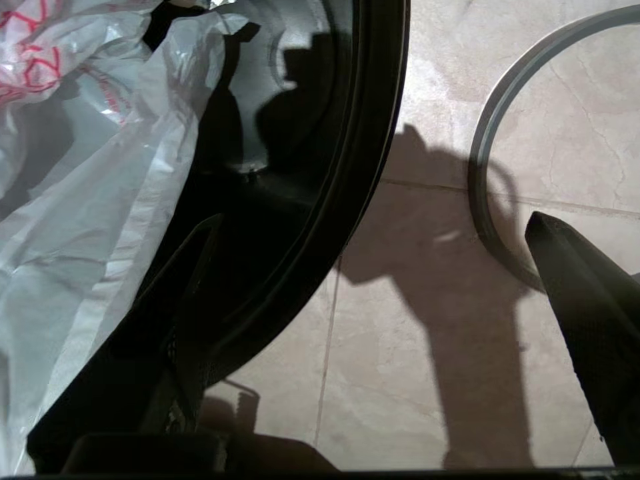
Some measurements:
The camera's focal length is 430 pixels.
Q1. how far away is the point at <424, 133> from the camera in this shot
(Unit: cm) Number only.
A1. 36.1

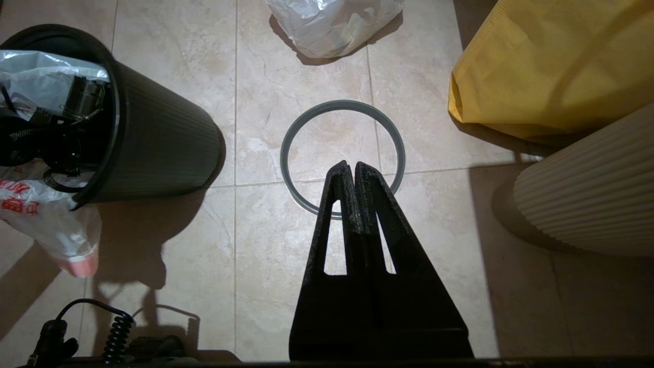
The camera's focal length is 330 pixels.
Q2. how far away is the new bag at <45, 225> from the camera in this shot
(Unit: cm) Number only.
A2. 39.4

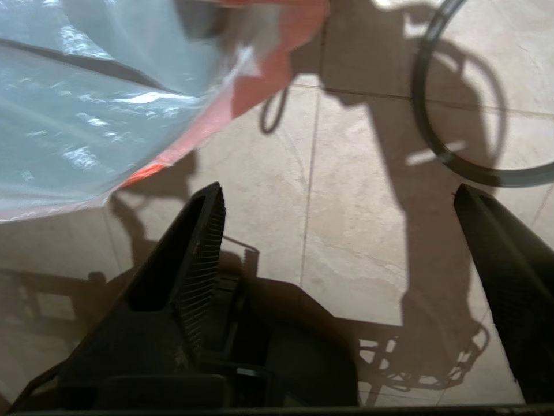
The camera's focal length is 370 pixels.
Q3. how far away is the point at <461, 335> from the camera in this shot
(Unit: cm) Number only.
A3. 60.7

